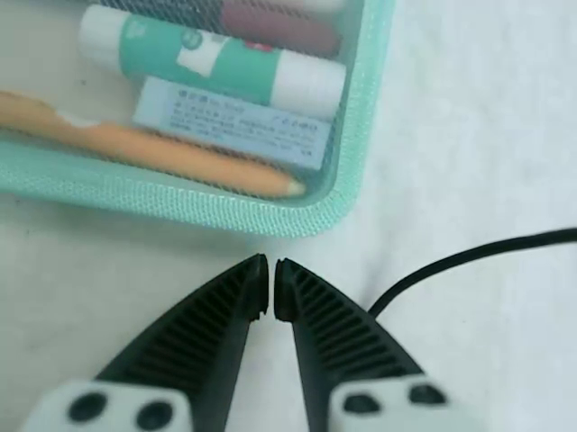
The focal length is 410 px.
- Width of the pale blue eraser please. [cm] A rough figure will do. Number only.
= 2
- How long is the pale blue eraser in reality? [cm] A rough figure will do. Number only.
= 7
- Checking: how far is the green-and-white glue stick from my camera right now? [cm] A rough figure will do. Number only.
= 16
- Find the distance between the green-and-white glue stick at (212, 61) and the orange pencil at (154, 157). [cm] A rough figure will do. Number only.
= 4
